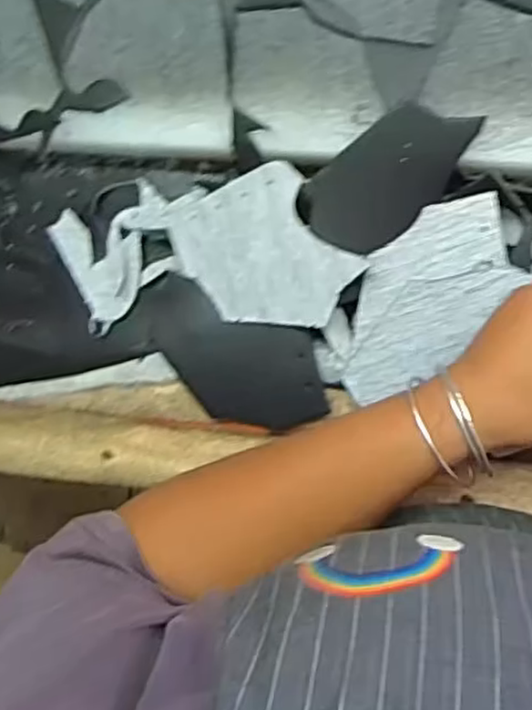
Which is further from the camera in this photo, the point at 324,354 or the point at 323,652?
the point at 324,354

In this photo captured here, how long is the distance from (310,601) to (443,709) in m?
0.061

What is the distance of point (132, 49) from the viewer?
0.469m

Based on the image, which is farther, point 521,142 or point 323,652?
point 521,142

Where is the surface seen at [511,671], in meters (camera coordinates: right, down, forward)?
(0.076, 0.097, 0.206)

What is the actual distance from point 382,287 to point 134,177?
202mm

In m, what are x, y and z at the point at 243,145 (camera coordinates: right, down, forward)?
(-0.014, -0.134, 0.448)

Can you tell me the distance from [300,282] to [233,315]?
52 mm

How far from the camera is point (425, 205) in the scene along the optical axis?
0.427 meters

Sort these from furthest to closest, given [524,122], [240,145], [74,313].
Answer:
[74,313] > [240,145] > [524,122]

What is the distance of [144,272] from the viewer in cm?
49.5

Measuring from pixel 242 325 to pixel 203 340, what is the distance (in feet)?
0.099

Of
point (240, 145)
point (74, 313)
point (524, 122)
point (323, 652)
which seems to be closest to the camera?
point (323, 652)

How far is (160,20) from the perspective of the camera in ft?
1.511

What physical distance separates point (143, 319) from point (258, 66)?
0.182 meters

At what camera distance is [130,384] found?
19.32 inches

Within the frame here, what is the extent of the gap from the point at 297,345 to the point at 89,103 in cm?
21.4

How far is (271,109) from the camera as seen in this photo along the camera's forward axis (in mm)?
442

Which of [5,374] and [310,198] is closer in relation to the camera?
[310,198]

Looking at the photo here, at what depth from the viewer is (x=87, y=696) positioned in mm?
248

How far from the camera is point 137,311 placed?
0.490 metres

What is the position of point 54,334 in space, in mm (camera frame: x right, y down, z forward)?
(-152, -15, 506)

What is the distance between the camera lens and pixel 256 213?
456mm
